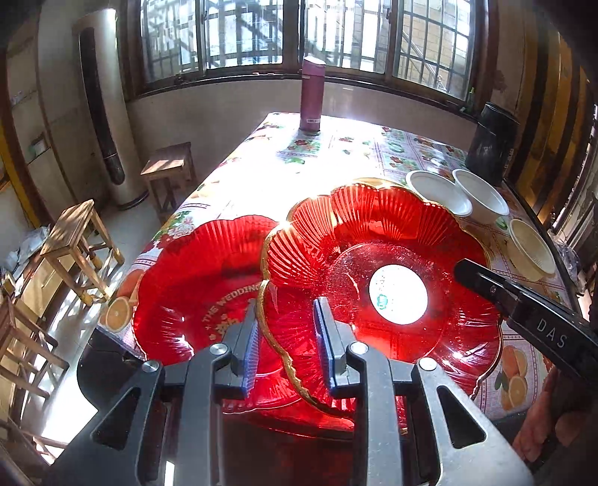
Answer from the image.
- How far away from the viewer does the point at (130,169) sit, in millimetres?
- Maybe 1473 millimetres.
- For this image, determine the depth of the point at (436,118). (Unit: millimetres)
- 1046 millimetres from the camera.
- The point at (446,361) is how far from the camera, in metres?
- Maybe 0.106 metres.
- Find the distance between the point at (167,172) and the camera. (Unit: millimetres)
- 1086 millimetres.
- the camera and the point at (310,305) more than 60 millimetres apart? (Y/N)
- Y
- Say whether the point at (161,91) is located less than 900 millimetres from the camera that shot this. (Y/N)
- N
